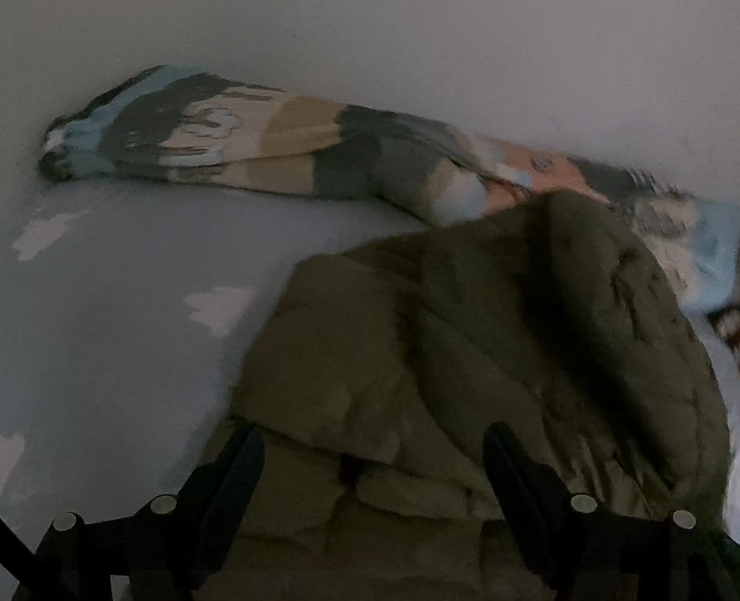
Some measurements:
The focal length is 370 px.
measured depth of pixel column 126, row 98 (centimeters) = 58.8
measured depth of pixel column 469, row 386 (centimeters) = 23.8
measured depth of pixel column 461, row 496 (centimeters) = 20.2
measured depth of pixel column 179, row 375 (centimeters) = 29.6
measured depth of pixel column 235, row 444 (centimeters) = 9.6
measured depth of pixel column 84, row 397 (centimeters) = 25.2
